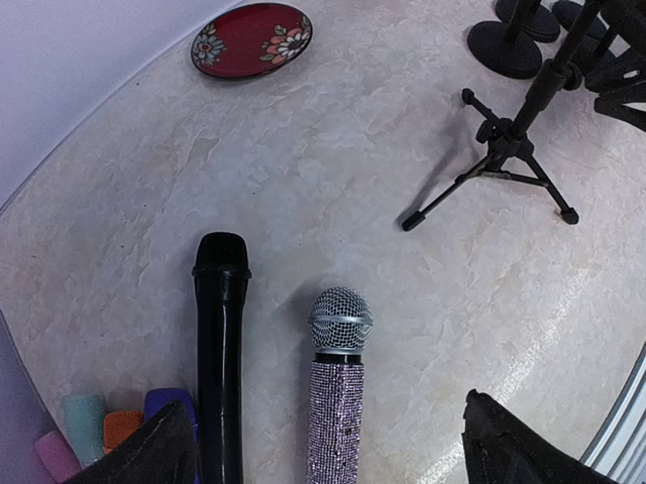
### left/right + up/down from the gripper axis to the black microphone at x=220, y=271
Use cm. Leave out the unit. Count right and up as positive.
-8.1, -5.2

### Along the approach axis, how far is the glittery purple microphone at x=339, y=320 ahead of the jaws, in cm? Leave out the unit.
13.9

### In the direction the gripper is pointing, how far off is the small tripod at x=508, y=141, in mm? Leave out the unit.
218

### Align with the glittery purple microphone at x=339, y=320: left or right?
right

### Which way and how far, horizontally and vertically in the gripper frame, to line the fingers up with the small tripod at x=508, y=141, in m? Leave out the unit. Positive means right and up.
0.158, 0.046

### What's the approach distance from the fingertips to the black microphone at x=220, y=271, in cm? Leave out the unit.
17.1

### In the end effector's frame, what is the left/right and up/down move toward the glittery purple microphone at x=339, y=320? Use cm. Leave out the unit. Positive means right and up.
1.1, -7.3

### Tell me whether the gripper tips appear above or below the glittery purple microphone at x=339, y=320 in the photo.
below

